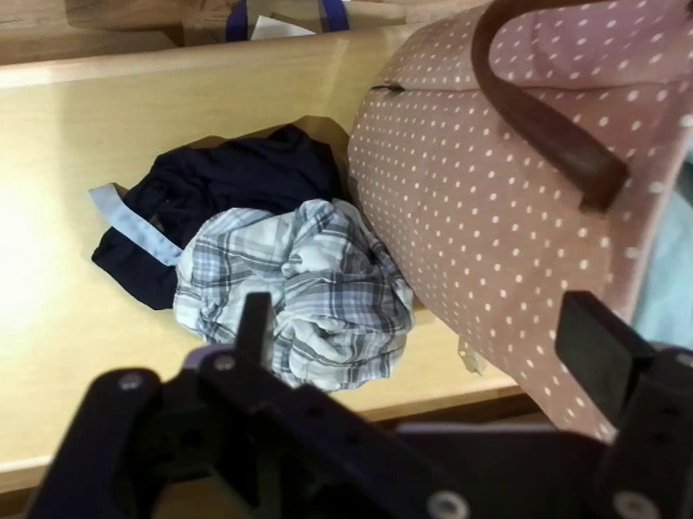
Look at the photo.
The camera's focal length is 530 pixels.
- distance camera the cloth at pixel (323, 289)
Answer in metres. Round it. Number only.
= 0.52
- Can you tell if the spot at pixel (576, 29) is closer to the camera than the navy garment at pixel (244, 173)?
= Yes
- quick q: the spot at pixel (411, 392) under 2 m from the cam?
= Yes
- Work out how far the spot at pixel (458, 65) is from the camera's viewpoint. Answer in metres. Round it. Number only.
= 0.43
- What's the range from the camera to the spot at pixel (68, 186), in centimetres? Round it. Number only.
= 61
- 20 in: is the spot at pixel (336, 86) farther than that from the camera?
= Yes
